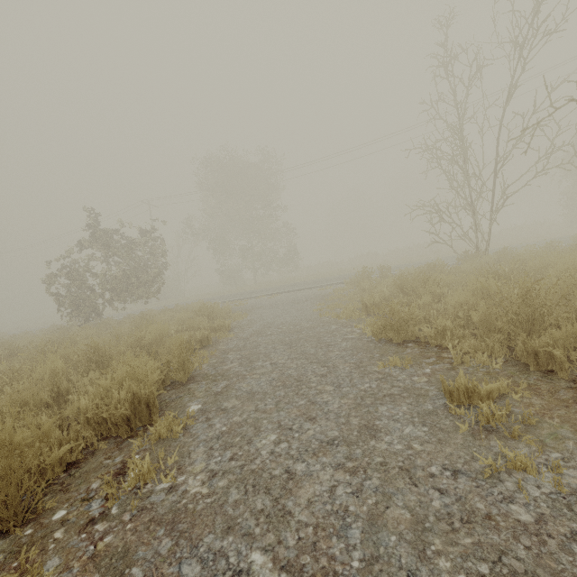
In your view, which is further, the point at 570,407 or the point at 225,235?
the point at 225,235

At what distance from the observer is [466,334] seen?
3.77 metres

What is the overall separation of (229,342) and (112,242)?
506 inches

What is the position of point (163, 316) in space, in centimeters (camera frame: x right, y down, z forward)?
(-462, 105, 1068)

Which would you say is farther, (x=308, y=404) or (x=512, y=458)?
(x=308, y=404)

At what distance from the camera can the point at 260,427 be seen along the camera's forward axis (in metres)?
2.61

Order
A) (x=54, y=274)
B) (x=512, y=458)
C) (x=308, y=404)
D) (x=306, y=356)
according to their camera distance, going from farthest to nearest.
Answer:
(x=54, y=274), (x=306, y=356), (x=308, y=404), (x=512, y=458)

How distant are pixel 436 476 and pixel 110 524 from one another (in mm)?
2015

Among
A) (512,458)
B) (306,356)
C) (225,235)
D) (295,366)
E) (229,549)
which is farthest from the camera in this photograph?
(225,235)

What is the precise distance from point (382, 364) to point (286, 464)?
72.4 inches

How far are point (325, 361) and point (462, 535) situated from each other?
9.01ft

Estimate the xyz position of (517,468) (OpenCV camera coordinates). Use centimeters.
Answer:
(125, 99, 158)

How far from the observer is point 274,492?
180 centimetres

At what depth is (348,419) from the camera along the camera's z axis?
8.12ft

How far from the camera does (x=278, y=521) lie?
5.21 feet

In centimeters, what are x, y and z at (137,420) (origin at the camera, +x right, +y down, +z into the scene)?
(-162, 142, 310)

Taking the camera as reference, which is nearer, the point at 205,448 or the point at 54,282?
the point at 205,448

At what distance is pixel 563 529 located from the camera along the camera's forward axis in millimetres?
1273

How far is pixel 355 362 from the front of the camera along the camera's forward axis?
380cm

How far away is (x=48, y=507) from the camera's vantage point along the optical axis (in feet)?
6.78
